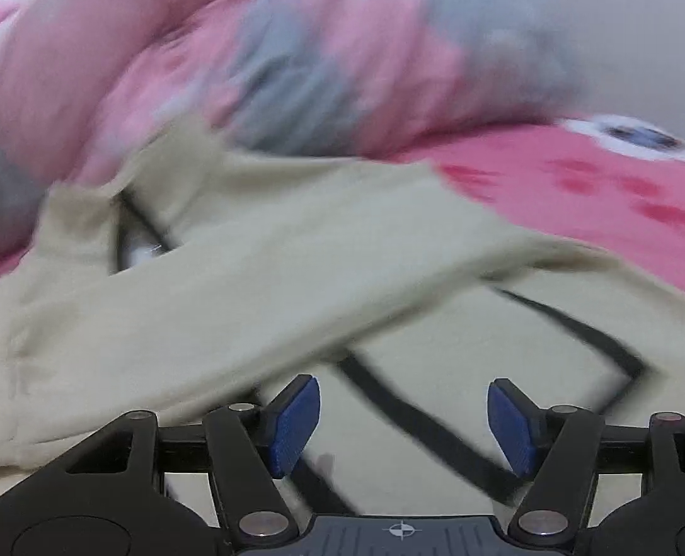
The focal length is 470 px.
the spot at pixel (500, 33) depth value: 51.3 centimeters
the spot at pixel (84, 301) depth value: 29.1 centimeters
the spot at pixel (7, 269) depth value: 34.3 centimeters
